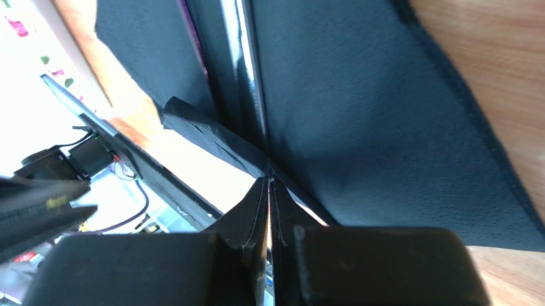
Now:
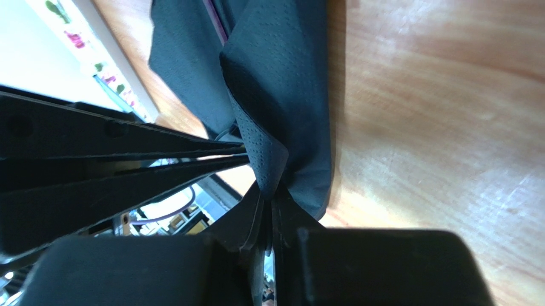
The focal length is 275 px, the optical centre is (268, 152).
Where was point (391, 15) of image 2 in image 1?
out of view
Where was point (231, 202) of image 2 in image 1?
[187, 205]
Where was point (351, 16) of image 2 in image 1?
out of view
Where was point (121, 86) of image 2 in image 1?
[70, 80]
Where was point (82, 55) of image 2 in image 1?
[25, 45]
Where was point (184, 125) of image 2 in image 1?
[140, 118]
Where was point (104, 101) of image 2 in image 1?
[52, 104]
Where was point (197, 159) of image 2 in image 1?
moved
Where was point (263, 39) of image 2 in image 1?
out of view
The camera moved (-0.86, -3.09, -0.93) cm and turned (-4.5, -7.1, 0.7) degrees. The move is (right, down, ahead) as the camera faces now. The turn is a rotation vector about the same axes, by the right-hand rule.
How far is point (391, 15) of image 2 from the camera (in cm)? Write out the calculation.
Same point in image 1: out of view, so can't triangulate
Estimated depth ≈ 6.8 cm
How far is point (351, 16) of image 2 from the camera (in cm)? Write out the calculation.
Same point in image 1: out of view, so can't triangulate
Estimated depth ≈ 7.6 cm
